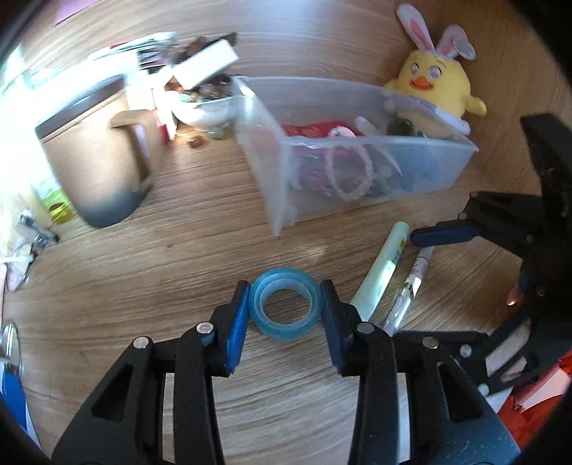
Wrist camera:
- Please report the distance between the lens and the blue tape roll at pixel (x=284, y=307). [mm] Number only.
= 131
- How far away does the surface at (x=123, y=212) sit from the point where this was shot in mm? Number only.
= 152
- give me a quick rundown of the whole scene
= A wooden table seen from a gripper camera, with a ring-shaped roll between the black gripper fingers. Behind it are a clear plastic bin of assorted items, a metal mug and a plush toy with bunny ears. Two slim stick-like items lie to the right, next to another black robotic-looking device.
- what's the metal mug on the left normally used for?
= Holding drinks
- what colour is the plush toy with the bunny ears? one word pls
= Yellow
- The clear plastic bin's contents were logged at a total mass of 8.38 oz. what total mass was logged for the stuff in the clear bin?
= 8.38 oz
